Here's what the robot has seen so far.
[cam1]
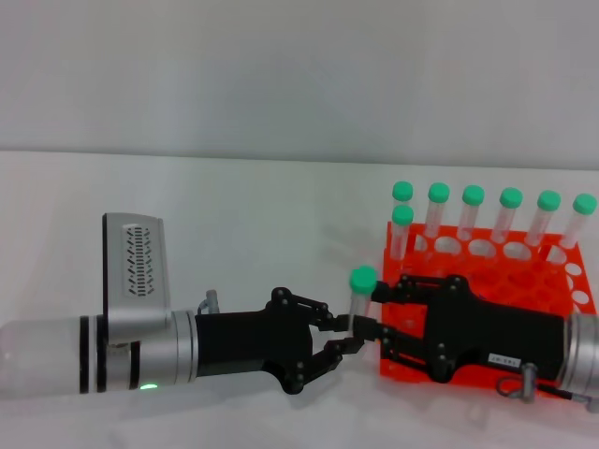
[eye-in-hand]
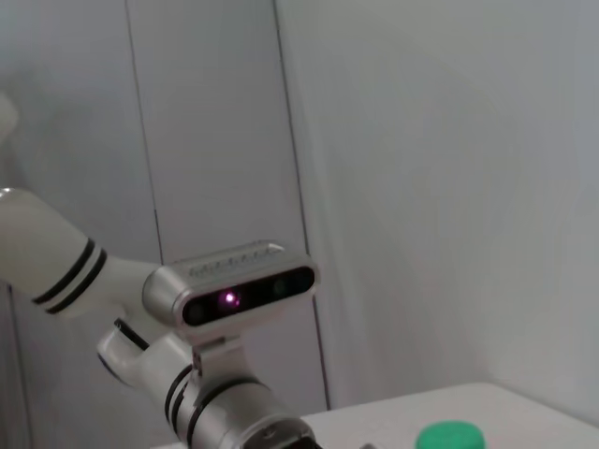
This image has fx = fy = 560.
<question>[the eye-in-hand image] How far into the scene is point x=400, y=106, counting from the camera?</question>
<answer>88.4cm.</answer>
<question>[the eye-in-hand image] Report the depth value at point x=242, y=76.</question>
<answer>118.6cm.</answer>
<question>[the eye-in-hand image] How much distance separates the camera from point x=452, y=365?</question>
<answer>86.1cm.</answer>
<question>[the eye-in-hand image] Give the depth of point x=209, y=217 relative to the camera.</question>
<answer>117.2cm.</answer>
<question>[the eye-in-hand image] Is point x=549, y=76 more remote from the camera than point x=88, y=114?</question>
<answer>No.</answer>
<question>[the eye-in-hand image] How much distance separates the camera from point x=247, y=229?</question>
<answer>120.6cm.</answer>
